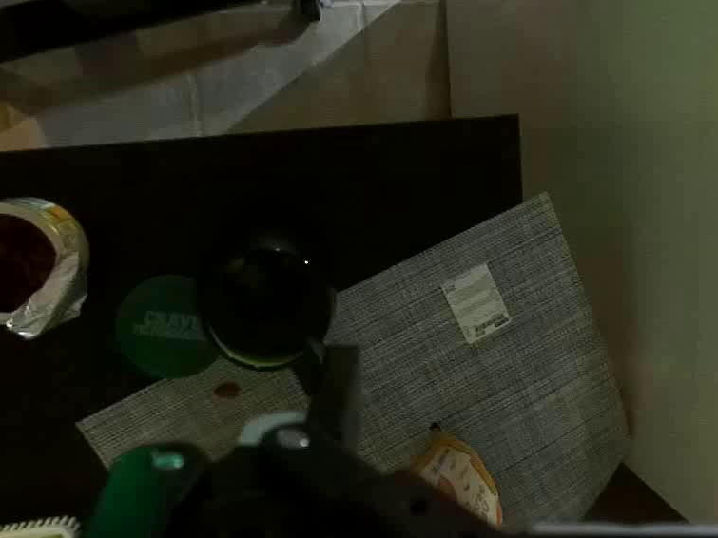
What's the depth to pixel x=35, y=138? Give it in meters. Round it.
1.26
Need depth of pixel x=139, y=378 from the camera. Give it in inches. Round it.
23
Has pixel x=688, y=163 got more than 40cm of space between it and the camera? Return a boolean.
true
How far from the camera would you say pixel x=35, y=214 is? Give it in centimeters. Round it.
50
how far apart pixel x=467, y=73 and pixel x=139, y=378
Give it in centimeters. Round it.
80
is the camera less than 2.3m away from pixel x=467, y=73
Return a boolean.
true
